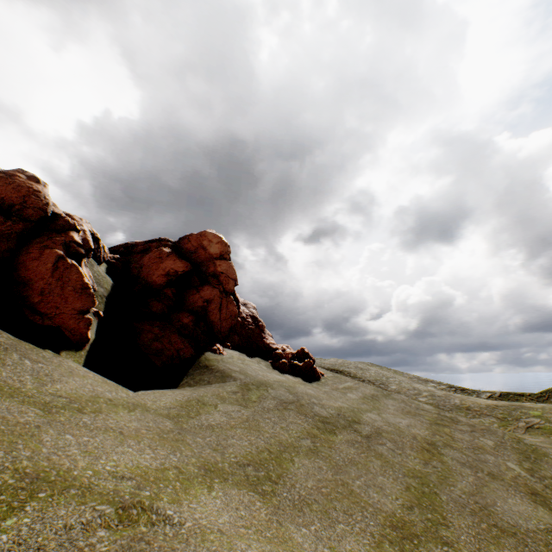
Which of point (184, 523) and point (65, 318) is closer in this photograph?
point (184, 523)

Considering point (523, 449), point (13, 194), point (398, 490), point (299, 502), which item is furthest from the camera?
point (523, 449)

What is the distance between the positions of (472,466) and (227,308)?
46.9 feet

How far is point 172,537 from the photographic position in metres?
3.63

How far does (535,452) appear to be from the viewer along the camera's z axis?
11.9 metres

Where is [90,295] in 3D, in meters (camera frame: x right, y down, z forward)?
(-6.71, 0.70, 9.97)

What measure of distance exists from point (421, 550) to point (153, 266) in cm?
1682

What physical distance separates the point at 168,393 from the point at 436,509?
8.74m

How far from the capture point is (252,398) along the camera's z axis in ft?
35.9

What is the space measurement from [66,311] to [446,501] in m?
13.1

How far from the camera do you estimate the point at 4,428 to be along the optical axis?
4.42m

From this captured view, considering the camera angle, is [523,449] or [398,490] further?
[523,449]

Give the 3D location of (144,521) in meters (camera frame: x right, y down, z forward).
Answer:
(-1.75, 3.27, 3.68)

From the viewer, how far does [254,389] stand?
11656 millimetres

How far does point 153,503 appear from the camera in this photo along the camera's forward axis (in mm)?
3939

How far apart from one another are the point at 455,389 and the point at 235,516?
58.0 metres

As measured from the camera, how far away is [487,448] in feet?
38.1

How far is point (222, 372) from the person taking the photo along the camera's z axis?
12.8 metres

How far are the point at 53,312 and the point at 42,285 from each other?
945mm

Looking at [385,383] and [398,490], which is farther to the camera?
[385,383]

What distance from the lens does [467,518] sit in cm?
731

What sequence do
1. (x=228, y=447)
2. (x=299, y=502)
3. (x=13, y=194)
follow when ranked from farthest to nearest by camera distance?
(x=13, y=194) → (x=228, y=447) → (x=299, y=502)

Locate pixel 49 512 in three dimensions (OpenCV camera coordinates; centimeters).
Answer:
(-268, 280, 326)
